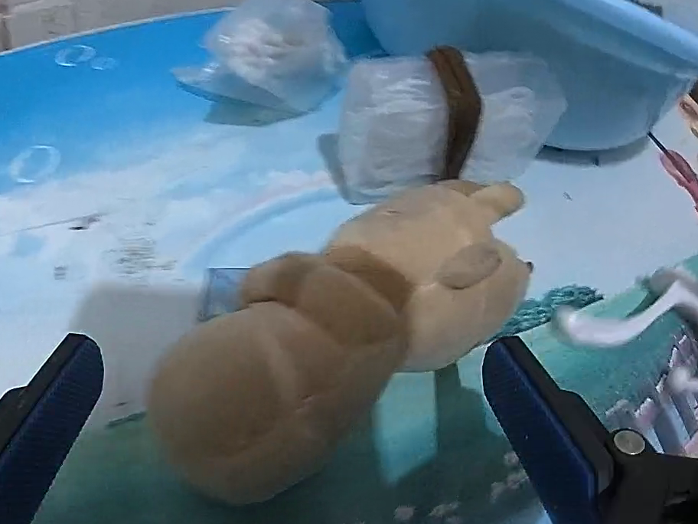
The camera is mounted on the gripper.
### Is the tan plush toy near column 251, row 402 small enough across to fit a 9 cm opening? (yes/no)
Yes.

